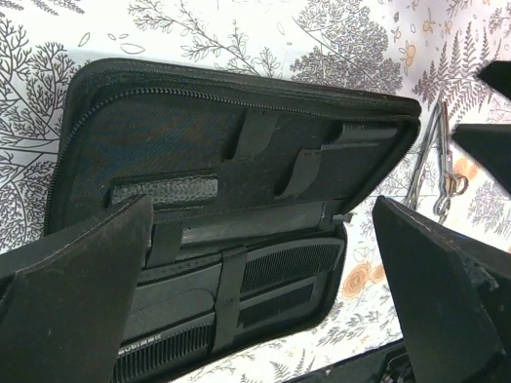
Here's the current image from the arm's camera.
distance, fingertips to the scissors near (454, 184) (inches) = 14.0
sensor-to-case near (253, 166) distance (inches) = 8.3
